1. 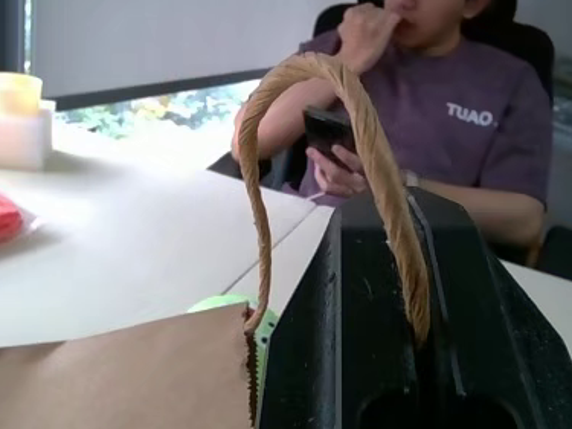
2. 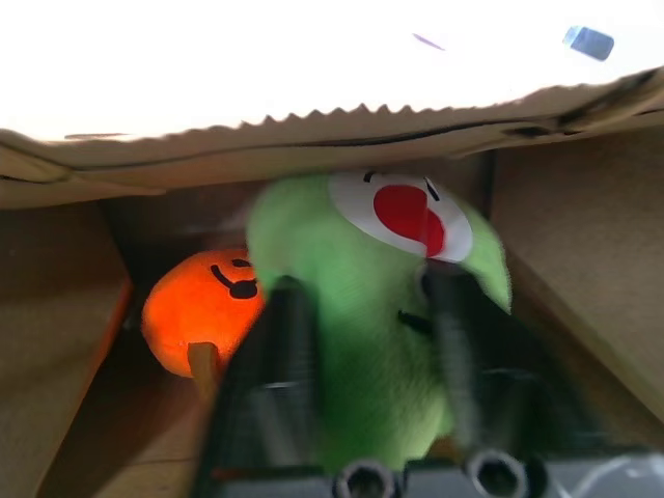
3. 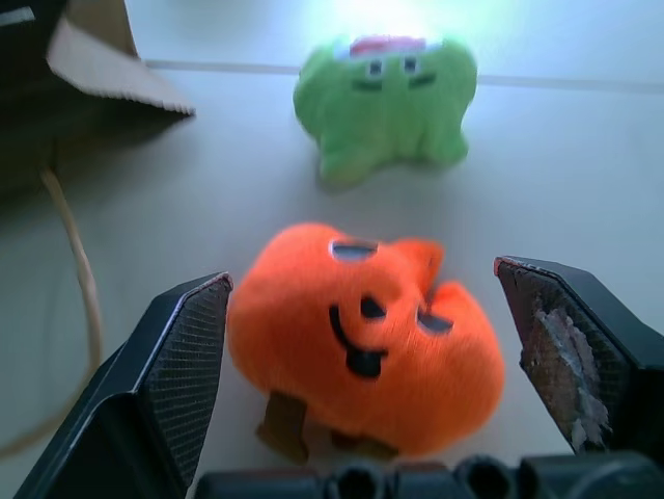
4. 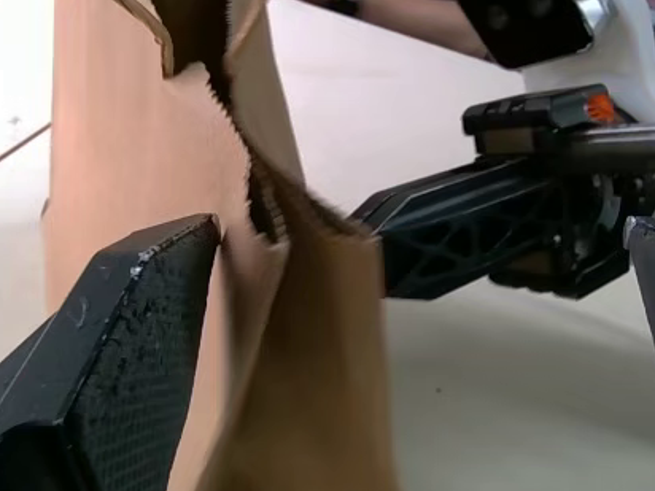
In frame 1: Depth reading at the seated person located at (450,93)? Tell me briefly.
It's 99 cm away.

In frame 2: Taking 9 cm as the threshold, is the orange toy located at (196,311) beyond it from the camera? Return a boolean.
true

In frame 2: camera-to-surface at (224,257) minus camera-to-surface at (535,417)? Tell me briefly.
11 cm.

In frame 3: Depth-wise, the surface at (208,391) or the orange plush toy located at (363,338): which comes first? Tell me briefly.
The surface at (208,391), I think.

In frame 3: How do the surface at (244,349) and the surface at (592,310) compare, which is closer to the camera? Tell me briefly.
The surface at (592,310) is closest.

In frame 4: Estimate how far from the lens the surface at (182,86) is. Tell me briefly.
The camera is 10 cm from the surface at (182,86).

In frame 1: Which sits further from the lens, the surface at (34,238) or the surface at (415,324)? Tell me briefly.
It's the surface at (34,238).

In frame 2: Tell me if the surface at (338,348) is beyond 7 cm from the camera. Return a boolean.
true

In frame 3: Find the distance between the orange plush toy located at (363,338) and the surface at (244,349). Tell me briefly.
The distance is about 4 cm.

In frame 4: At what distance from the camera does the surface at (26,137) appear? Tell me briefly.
It's 34 cm away.

